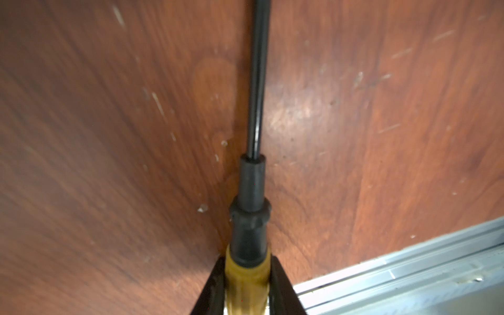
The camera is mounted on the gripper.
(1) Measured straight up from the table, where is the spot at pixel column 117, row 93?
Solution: Measured up from the table, the spot at pixel column 117, row 93 is at 0.0 centimeters.
